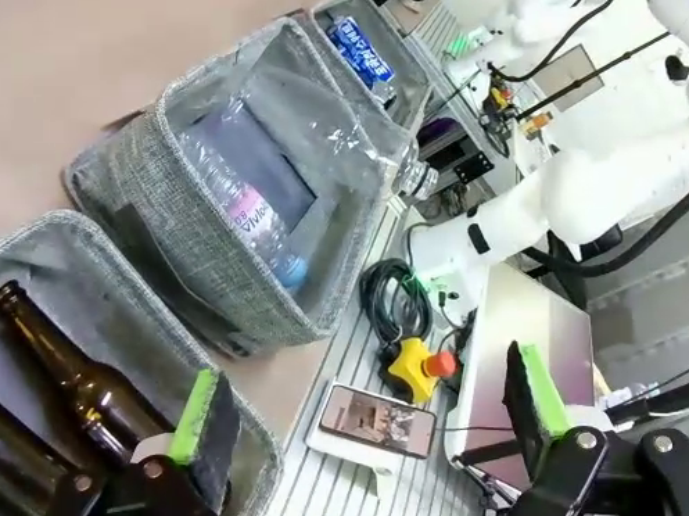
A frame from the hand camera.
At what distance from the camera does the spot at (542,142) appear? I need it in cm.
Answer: Roughly 205.5 cm.
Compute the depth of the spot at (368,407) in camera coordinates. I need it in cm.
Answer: Roughly 65.4 cm.
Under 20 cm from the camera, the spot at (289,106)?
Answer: no
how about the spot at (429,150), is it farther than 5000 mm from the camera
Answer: no
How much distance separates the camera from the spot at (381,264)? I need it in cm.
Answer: It's 85.1 cm away.
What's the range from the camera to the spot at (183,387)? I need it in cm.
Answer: About 32.4 cm from the camera.
